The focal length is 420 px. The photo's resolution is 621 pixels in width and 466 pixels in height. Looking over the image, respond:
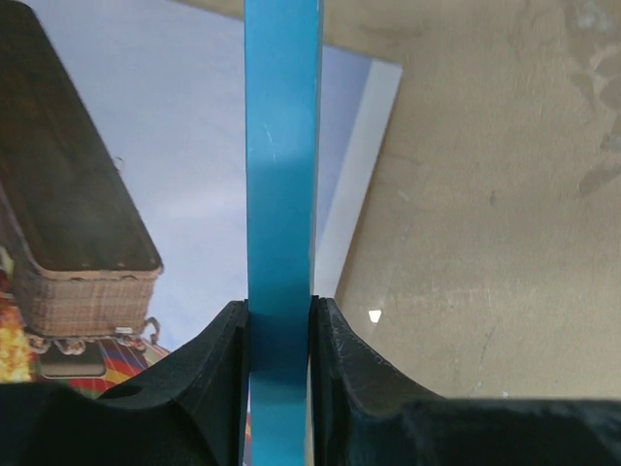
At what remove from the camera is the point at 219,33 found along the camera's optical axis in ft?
0.724

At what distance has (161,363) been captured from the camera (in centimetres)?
8.7

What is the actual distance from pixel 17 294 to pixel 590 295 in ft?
1.173

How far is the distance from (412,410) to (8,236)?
27.8 centimetres

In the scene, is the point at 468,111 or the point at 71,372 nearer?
the point at 468,111

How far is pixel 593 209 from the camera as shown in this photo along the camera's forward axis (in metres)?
0.253

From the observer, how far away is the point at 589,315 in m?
0.269

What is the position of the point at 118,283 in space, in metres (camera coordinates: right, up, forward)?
(-0.116, -0.031, 0.250)

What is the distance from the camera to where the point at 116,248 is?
0.244 meters

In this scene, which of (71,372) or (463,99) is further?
(71,372)

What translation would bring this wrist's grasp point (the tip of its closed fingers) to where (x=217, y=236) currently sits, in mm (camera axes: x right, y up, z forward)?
(-45, 24, 97)

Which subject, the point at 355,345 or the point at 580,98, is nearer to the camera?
the point at 355,345

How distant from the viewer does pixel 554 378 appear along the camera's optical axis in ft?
0.917

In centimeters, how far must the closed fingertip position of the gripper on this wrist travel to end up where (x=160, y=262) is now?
12.8

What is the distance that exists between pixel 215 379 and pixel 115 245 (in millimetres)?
192

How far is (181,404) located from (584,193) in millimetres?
268

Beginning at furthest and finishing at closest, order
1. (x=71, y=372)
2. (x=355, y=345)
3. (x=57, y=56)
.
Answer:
(x=71, y=372) → (x=57, y=56) → (x=355, y=345)

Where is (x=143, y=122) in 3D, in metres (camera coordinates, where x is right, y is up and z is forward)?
(-0.093, 0.061, 0.229)

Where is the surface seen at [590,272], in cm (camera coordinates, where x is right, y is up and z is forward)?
(17.7, -2.5, 26.2)

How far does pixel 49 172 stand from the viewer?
0.766ft

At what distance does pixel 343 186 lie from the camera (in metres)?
0.240

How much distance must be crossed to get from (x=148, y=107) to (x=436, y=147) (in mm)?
163

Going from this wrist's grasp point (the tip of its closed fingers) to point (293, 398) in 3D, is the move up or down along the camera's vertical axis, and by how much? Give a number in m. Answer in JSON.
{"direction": "down", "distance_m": 0.028}

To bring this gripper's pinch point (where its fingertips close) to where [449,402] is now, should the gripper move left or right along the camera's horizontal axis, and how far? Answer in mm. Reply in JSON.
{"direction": "right", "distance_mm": 20}

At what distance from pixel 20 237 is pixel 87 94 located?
3.67 inches

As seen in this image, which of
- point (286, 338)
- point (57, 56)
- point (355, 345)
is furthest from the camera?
point (57, 56)

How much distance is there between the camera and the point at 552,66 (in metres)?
0.232
